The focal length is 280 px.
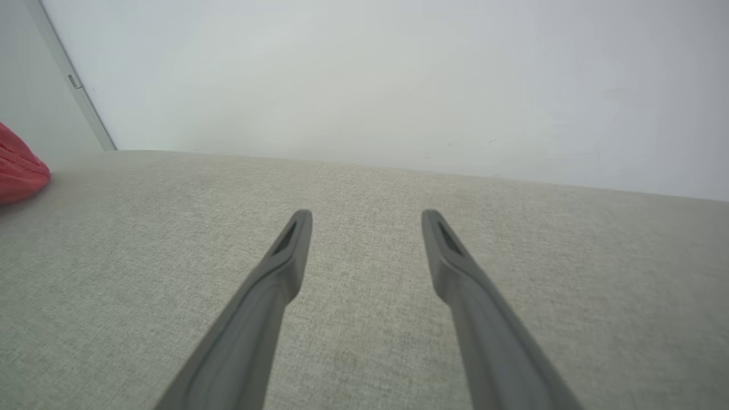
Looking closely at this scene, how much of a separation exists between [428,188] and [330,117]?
321mm

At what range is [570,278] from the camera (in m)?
0.179

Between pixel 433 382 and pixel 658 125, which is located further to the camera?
pixel 658 125

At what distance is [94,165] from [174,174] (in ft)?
0.615

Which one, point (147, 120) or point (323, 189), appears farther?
point (147, 120)

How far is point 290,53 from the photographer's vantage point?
50.7 cm

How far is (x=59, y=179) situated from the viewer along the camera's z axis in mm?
376

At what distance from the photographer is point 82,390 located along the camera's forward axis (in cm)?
13.4

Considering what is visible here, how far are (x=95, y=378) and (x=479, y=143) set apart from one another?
0.528 meters

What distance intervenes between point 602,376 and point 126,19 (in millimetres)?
919

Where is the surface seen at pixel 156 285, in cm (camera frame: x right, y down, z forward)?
(-14.5, 5.8, 19.1)

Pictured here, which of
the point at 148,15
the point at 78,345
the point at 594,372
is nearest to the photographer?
the point at 594,372

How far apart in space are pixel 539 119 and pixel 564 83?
5.9 centimetres

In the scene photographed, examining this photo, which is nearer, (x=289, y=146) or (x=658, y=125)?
(x=658, y=125)

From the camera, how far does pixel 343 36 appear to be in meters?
0.464

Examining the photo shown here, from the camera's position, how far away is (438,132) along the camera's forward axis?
1.631 feet

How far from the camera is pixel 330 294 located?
177 millimetres

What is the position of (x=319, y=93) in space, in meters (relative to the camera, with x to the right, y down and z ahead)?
(-0.083, -0.209, 0.528)

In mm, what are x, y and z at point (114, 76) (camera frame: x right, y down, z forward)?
(-630, -320, 673)

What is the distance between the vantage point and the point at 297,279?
8.5 centimetres

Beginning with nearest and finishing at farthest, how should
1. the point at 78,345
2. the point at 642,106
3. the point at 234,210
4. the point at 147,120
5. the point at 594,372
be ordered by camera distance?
the point at 594,372 → the point at 78,345 → the point at 234,210 → the point at 642,106 → the point at 147,120

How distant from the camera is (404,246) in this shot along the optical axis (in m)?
0.211

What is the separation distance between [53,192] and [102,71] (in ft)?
1.783
